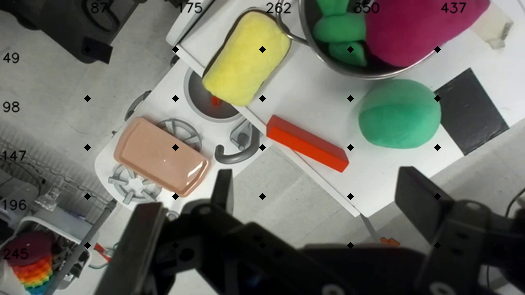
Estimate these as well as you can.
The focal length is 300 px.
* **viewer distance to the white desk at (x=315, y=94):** 307 mm
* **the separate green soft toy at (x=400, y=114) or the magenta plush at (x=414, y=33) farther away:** The separate green soft toy
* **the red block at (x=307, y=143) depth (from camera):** 301 mm
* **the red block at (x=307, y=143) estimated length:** 94 mm
